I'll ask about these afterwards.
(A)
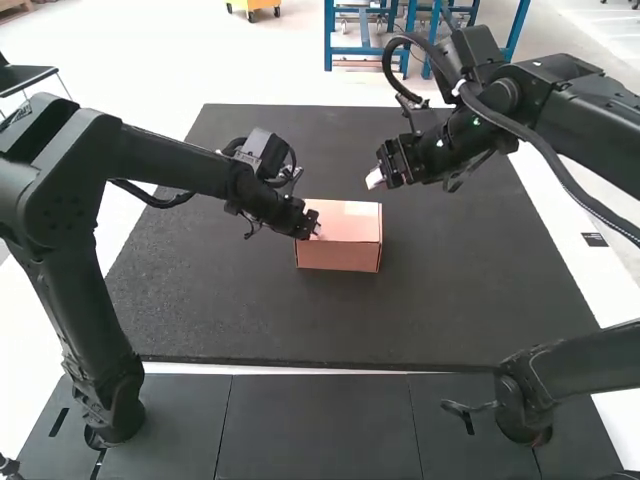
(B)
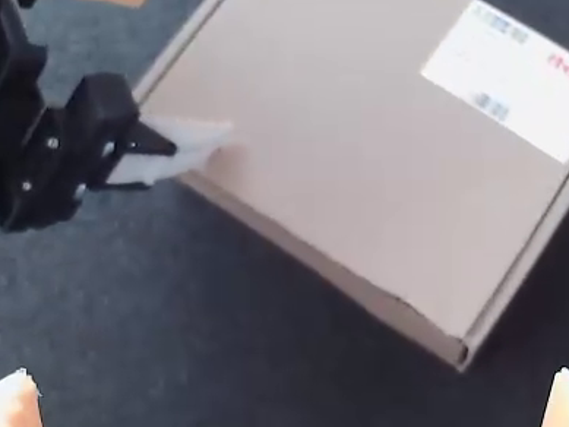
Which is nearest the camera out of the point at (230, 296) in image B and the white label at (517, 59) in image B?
the white label at (517, 59) in image B
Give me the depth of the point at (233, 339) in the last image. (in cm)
38.4 centimeters
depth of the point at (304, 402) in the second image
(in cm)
37.0 centimeters
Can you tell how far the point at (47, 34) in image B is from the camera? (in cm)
45.3 centimeters
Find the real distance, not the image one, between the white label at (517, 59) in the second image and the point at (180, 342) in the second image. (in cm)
20.8 centimeters
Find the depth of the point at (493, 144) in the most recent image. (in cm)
29.5 centimeters
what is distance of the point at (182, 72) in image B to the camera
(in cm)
32.6 centimeters
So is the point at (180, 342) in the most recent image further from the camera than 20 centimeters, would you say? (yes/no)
yes
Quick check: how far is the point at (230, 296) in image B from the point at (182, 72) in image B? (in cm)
11.9 centimeters
